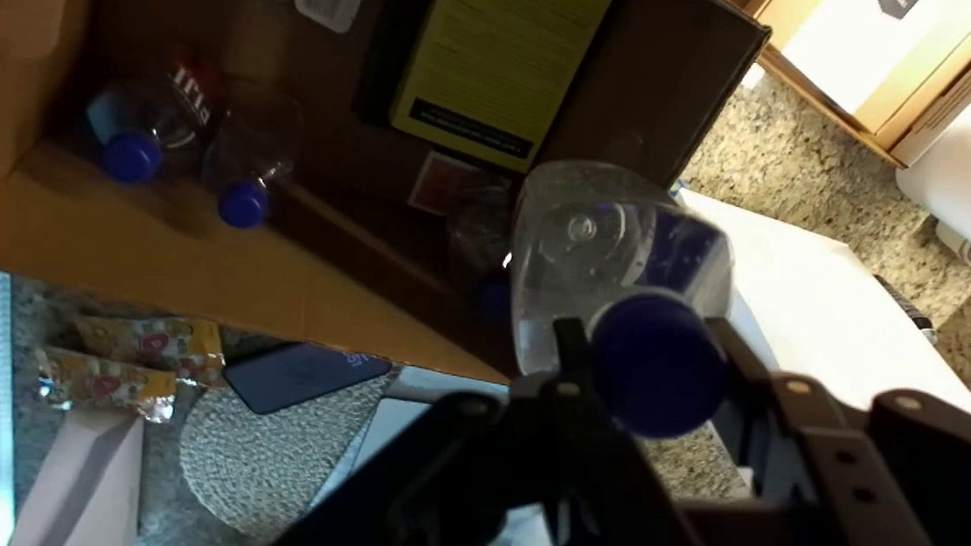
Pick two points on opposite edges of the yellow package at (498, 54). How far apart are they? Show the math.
True span ≈ 14.1 cm
Endpoints: (423, 24), (570, 84)
Span in pixels = √((570 − 423)² + (84 − 24)²) = 159 px
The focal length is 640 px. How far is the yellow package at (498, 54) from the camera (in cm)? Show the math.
Distance = focal length × true span / span in pixels = 640 × 14.1 / 159 = 56.8 cm
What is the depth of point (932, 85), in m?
0.723
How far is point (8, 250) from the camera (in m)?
0.388
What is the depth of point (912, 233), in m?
0.874
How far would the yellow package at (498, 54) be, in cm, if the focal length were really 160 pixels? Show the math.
Distance = focal length × true span / span in pixels = 160 × 14.1 / 159 = 14.2 cm
